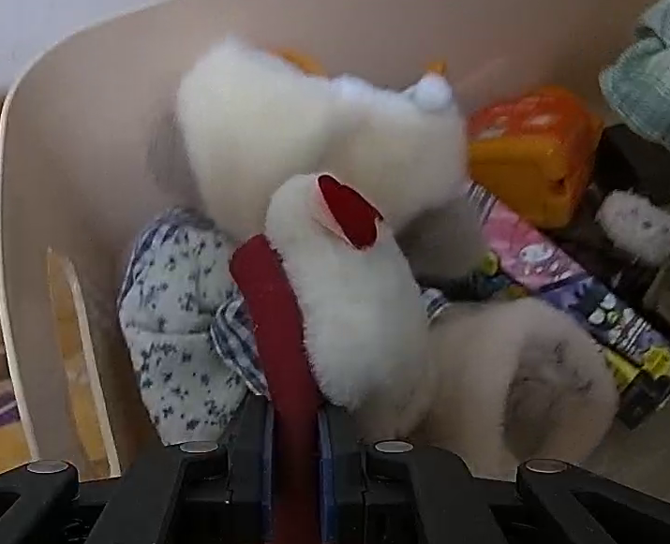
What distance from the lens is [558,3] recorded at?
10.14 inches

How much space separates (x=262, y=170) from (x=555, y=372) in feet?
0.357

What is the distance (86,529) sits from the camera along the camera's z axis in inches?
3.39

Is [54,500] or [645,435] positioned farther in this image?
[645,435]

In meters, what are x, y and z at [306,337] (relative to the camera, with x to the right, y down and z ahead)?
(-0.005, 0.011, 0.117)

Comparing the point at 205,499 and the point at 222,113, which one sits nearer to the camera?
the point at 205,499

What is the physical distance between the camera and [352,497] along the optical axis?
9.8cm

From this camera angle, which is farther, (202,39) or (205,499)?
(202,39)

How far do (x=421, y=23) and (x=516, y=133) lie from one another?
0.185 feet

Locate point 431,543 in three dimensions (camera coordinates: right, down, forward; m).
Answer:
(0.011, 0.031, 0.074)

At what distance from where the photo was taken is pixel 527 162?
0.256 metres

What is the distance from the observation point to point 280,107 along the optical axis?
0.213m

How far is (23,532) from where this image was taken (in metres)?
0.073

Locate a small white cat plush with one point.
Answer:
(355, 282)

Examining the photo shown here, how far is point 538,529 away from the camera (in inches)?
3.32

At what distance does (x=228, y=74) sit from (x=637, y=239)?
0.156 metres

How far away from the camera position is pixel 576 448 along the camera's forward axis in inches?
8.10

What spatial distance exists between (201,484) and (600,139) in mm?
235
